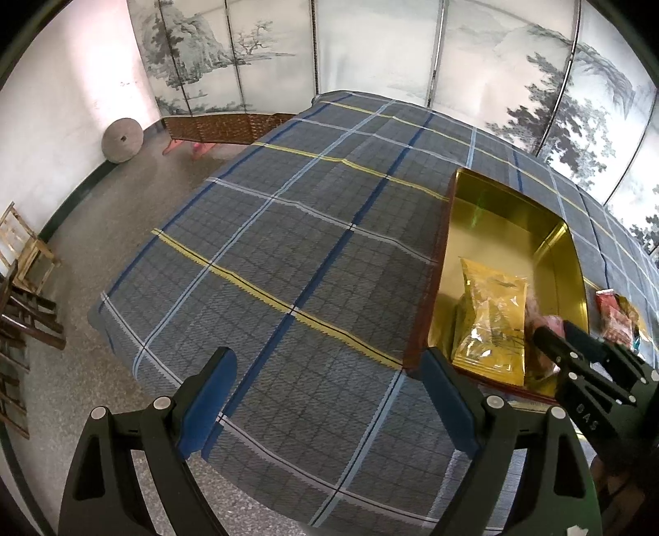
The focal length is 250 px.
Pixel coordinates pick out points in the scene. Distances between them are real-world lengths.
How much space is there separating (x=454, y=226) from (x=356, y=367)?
198 mm

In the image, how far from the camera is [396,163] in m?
0.330

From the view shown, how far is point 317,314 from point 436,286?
9.9 centimetres

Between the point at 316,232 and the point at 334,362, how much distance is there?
0.440 feet

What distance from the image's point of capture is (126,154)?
1.656 metres

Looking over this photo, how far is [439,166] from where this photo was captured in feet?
1.090

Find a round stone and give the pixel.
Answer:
(122, 140)

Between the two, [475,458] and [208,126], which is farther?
[208,126]

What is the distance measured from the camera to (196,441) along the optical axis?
0.062 meters

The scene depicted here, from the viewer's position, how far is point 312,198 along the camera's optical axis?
0.287 meters

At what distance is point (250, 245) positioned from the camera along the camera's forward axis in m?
0.250

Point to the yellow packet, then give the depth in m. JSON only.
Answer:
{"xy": [490, 322], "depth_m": 0.154}

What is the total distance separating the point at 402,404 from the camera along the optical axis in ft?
0.561

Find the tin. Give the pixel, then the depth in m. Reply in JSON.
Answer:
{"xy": [494, 215], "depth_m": 0.275}

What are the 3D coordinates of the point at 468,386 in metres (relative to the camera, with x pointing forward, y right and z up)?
(0.074, 0.049, -0.037)

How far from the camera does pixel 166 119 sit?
1.402m

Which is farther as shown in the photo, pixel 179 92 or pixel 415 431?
pixel 179 92

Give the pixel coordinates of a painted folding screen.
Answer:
[371,50]

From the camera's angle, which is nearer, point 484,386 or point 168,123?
point 484,386

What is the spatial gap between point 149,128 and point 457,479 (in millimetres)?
3252

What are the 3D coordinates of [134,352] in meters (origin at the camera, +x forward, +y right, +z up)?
(0.186, -0.188, -0.070)
